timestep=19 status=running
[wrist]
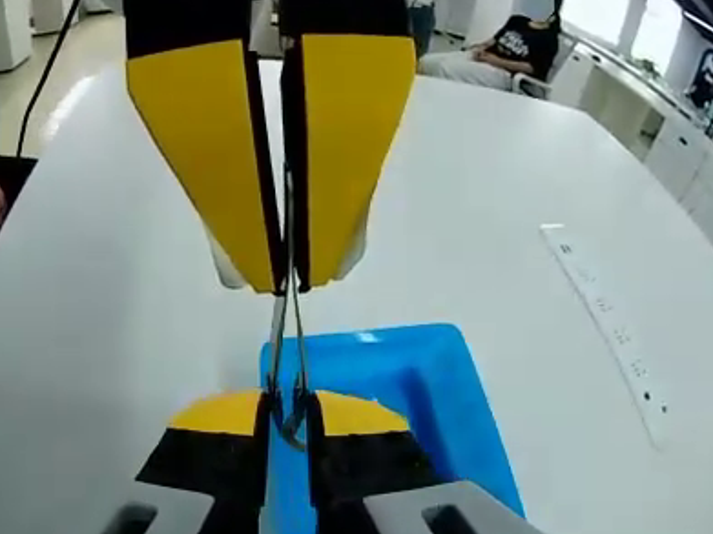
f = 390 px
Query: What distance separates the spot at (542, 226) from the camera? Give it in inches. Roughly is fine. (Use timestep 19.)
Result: 17 inches
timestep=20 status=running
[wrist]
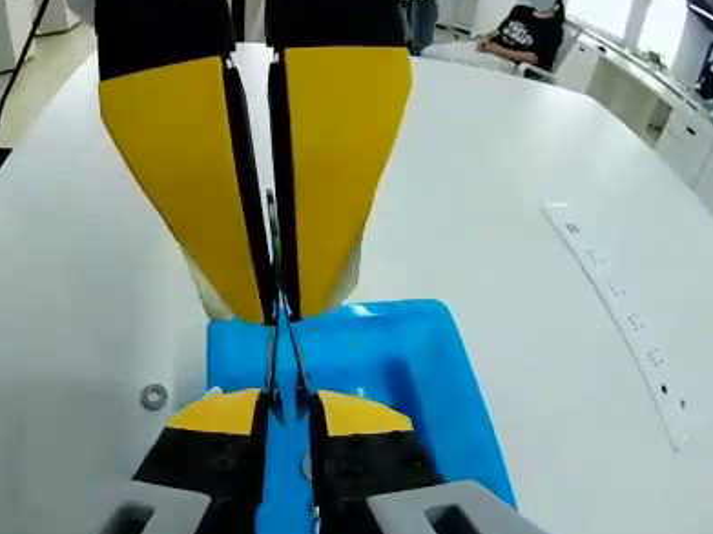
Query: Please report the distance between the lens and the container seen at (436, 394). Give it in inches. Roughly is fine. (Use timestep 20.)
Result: 8 inches
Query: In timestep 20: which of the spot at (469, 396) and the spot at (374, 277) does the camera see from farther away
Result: the spot at (374, 277)
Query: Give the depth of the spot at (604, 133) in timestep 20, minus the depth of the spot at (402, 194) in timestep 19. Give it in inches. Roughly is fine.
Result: 9 inches
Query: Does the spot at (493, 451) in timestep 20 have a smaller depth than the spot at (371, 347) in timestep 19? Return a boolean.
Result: true
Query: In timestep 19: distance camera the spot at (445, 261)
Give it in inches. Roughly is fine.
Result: 14 inches
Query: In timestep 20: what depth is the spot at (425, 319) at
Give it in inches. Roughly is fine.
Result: 8 inches
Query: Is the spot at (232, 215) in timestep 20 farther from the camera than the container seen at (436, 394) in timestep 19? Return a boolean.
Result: false
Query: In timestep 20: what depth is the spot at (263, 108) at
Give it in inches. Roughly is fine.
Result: 16 inches
